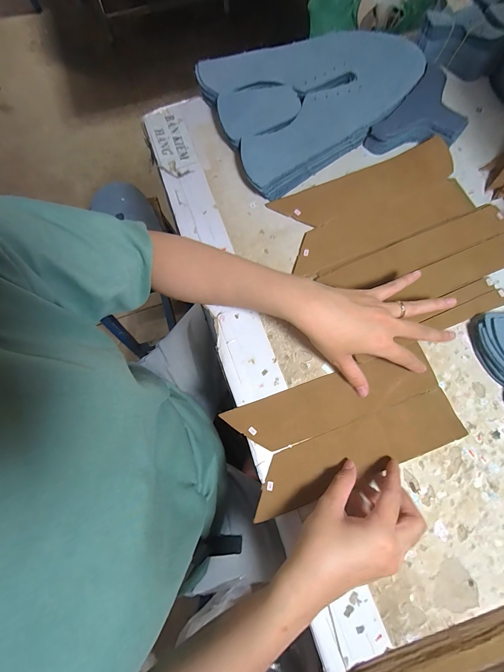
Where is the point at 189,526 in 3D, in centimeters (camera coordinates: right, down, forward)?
(-5.7, 17.2, 26.4)

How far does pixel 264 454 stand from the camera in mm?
307

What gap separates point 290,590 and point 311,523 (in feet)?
0.157

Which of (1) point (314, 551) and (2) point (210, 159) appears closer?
(1) point (314, 551)

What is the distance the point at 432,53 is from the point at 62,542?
2.196 feet

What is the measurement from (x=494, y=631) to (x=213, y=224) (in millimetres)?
495

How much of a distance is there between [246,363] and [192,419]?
5.02 inches

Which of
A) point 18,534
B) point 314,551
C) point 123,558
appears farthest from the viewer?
point 314,551

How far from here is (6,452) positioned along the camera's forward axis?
0.147m

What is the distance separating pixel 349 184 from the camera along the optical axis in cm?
38.2

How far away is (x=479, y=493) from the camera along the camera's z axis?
297 millimetres

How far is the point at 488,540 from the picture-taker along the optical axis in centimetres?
28.7

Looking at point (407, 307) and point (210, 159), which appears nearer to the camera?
point (407, 307)

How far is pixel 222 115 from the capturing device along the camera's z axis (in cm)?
38.5

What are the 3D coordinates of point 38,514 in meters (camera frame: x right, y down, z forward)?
(-0.108, 0.090, 0.148)

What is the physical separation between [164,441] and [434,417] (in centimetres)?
28.6

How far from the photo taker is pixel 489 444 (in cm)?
30.9

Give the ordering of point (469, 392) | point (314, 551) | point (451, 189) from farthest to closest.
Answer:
point (451, 189)
point (469, 392)
point (314, 551)

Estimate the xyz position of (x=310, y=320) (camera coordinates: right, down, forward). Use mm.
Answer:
(54, -14, 274)

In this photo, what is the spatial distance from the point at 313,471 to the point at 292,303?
6.82 inches

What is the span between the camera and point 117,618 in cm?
16.2

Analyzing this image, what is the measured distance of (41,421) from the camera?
165 millimetres

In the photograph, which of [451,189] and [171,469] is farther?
[451,189]
